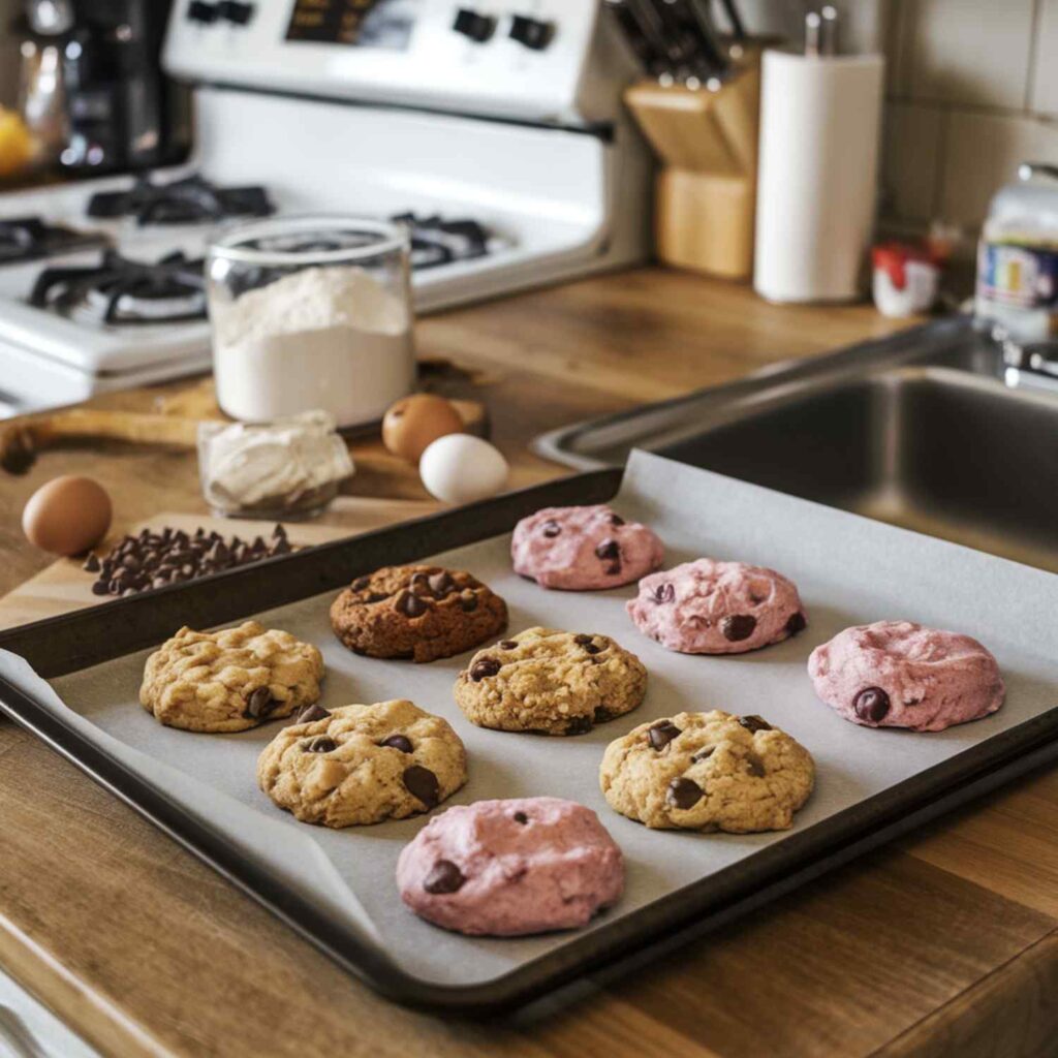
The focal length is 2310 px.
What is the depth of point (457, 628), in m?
1.34
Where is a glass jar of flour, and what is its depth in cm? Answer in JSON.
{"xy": [310, 317], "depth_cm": 162.6}
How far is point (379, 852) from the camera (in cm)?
116.7
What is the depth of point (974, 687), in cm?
124.6
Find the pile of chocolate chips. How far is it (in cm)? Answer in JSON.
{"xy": [175, 559], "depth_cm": 143.2}
